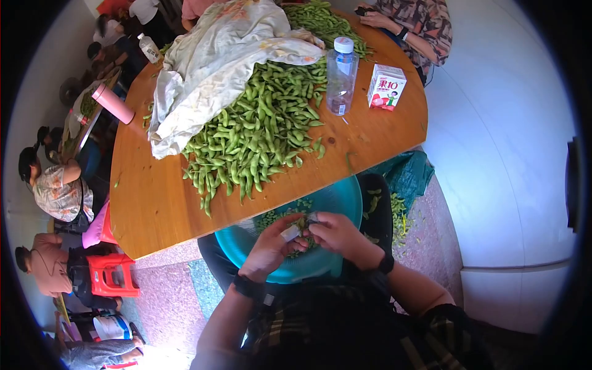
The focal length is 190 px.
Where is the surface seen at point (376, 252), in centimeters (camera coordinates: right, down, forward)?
(14.7, 11.8, 29.3)

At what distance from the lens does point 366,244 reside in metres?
0.30

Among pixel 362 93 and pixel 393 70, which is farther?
pixel 362 93

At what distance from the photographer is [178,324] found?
0.90 meters

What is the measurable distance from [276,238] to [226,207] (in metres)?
0.12

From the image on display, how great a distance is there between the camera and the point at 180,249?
1.11 metres

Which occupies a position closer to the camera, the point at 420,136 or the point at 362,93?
the point at 420,136

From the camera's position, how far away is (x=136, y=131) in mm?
497

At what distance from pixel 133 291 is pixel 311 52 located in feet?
6.05

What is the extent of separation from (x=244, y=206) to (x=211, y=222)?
0.256 ft

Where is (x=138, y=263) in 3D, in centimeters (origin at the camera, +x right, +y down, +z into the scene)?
(-126.4, 65.0, 107.0)

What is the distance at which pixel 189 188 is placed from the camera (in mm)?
384

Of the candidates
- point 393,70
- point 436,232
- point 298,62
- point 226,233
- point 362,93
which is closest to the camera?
point 393,70

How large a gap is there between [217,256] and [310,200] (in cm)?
35.6

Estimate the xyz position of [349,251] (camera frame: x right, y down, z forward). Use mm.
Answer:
(100, 117, 309)

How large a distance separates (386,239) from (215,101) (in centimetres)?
54.5

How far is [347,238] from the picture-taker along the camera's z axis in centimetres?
31.4

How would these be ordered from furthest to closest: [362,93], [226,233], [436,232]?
[436,232], [226,233], [362,93]

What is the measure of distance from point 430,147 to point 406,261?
2.666 feet

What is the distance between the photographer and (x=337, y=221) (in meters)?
0.34

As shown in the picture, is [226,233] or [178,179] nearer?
[178,179]

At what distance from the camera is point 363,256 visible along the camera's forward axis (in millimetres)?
297

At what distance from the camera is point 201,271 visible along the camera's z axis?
1.05m
